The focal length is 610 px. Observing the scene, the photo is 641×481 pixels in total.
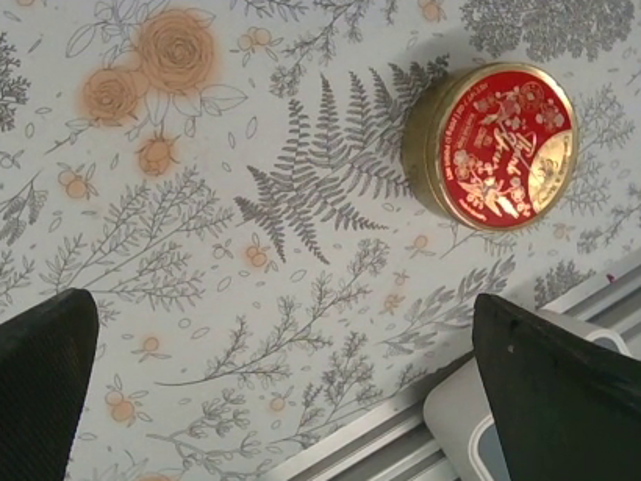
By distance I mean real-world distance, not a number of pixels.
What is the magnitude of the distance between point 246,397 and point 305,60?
0.205m

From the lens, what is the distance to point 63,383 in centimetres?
12.1

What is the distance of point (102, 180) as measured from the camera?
0.320 metres

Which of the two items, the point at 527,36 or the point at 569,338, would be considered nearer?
the point at 569,338

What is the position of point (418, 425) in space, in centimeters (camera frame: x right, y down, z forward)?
(6.6, 12.6, 42.5)

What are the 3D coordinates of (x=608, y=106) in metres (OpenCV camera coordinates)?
(0.195, -0.091, 0.427)

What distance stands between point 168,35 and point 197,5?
0.023m

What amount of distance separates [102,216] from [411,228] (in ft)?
0.618

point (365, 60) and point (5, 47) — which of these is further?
point (365, 60)

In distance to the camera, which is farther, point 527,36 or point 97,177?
point 527,36

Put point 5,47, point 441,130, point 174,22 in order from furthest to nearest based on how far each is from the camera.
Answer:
point 441,130 → point 174,22 → point 5,47

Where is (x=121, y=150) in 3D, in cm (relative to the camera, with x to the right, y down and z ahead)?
(-10.7, -4.8, 32.0)

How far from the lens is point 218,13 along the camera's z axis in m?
0.324

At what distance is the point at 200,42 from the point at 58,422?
0.819 ft

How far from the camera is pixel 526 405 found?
0.404 ft

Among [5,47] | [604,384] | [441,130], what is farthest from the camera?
[441,130]

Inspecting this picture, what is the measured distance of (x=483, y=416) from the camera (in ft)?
1.225

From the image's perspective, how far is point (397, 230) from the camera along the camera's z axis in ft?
1.275

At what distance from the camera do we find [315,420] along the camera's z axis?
39.6 centimetres

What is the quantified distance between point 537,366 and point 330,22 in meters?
0.274

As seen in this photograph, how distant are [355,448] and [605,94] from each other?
292mm

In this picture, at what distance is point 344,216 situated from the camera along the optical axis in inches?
14.72

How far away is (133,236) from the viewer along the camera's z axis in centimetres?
33.2
